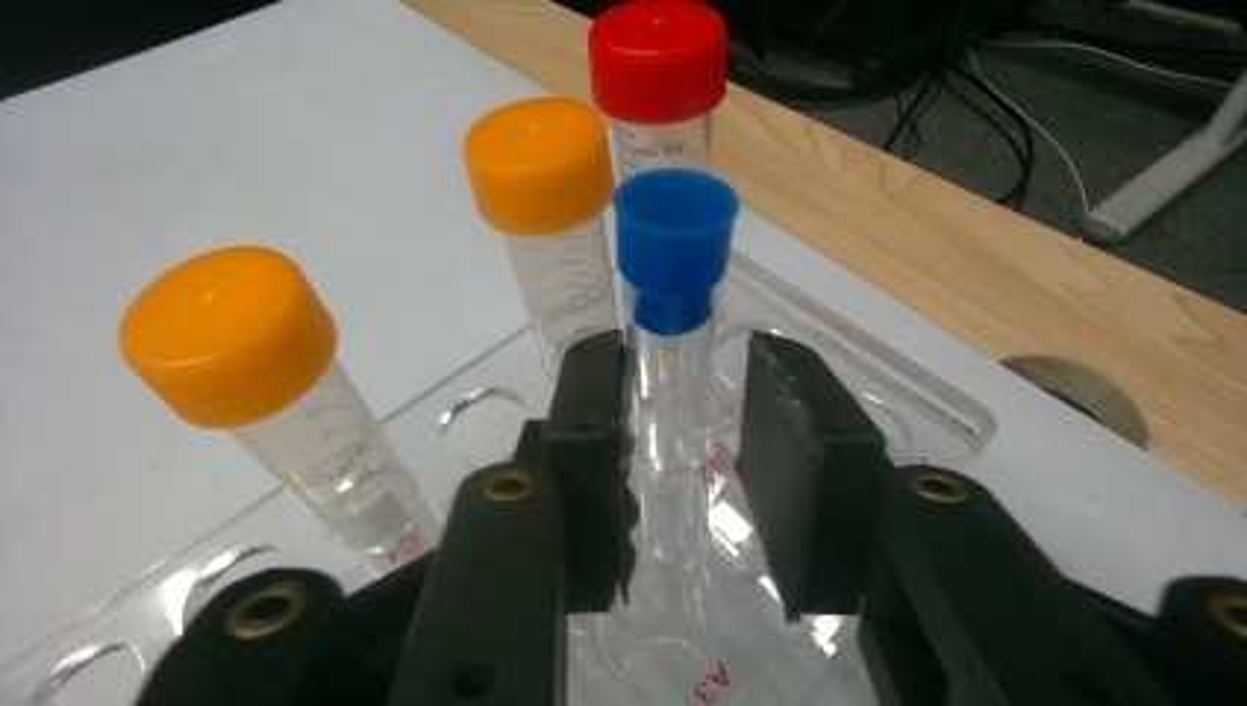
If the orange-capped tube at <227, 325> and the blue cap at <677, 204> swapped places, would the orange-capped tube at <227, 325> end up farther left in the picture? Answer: No.
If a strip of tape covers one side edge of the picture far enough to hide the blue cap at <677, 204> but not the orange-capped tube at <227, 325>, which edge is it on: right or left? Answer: Right.
